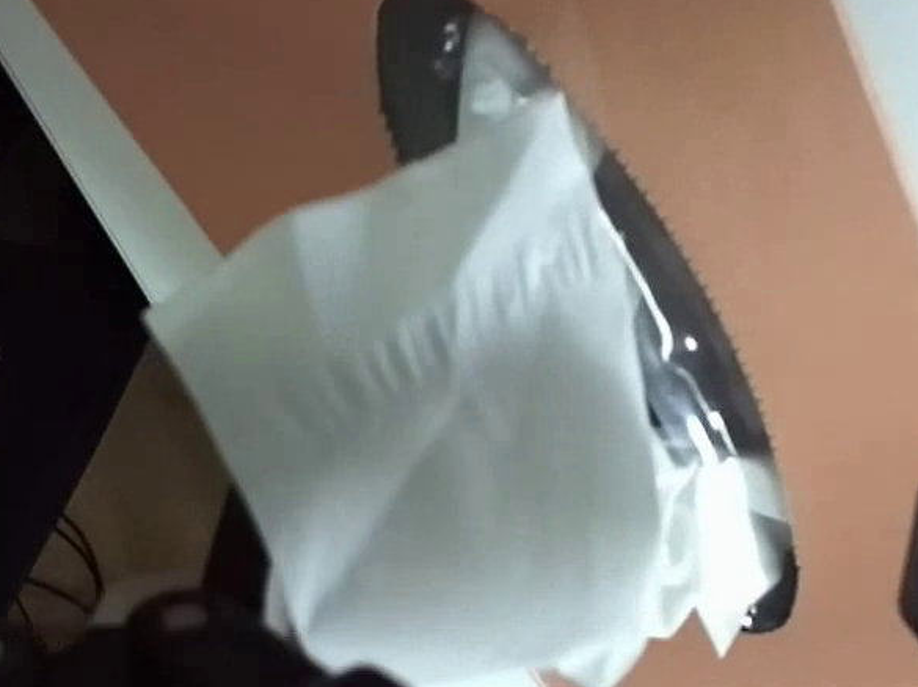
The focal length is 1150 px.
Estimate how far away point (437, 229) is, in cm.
14.6
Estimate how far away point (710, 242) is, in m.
0.196
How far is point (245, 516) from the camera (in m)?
0.137
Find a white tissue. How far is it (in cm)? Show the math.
Position in the image: (402, 344)
Endpoints: (266, 542), (637, 369)
Size in pixels = sqrt((637 - 266)**2 + (542 - 369)**2) = 409 px
Physical size ~ 5.3 cm
Depth = focal length * physical size / size in pixels = 1150 * 5.3 / 409 = 14.9 cm
